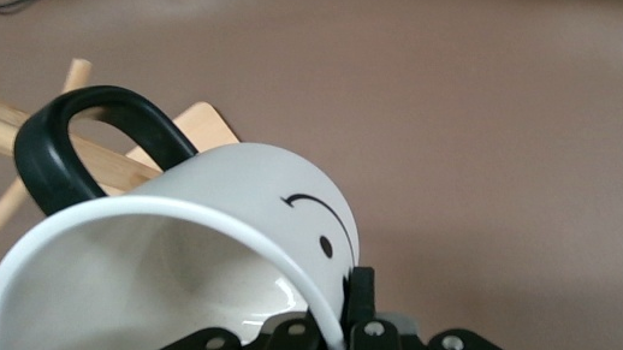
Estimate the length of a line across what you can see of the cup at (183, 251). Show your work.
True span ≈ 9.8 cm
Endpoints: (9, 251), (357, 251)
Apparent span = 357 - 9 = 348 px
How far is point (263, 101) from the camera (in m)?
0.528
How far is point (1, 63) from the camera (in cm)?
54.0
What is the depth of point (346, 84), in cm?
53.4
